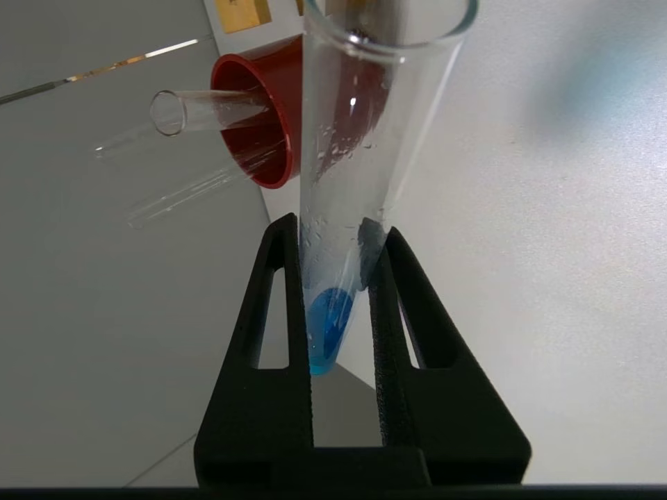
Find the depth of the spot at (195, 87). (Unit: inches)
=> 16.5 inches
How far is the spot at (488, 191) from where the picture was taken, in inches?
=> 10.6 inches
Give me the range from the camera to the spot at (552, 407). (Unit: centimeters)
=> 31.8 centimeters
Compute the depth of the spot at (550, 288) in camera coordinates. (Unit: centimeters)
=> 27.1 centimeters
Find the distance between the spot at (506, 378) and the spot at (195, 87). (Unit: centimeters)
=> 36.8 centimeters
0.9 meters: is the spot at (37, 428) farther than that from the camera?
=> nope
